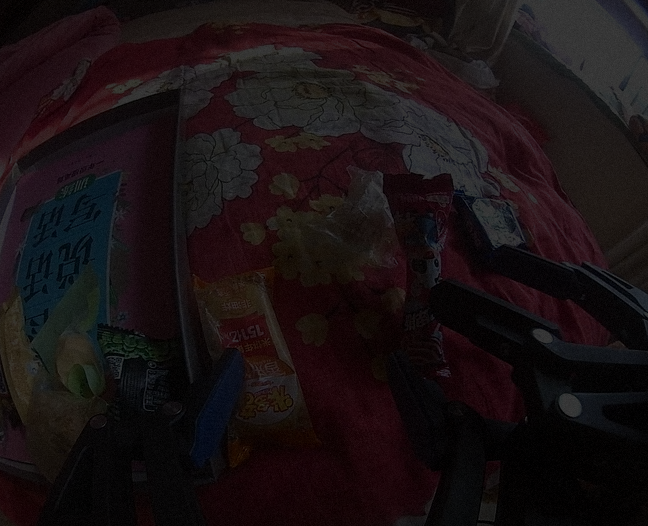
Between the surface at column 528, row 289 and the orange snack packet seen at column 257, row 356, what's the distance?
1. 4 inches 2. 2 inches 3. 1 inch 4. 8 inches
4
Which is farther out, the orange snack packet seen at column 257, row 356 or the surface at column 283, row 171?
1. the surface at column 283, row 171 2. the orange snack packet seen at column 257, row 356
1
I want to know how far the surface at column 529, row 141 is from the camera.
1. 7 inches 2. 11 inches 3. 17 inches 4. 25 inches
2
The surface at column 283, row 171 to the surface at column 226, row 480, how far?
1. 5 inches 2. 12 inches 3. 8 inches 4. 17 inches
3
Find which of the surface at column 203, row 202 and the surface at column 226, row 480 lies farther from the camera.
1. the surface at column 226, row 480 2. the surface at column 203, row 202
2
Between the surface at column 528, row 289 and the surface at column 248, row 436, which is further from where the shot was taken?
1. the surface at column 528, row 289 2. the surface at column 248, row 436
1
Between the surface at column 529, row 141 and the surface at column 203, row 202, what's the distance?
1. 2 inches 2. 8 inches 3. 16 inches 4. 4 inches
3
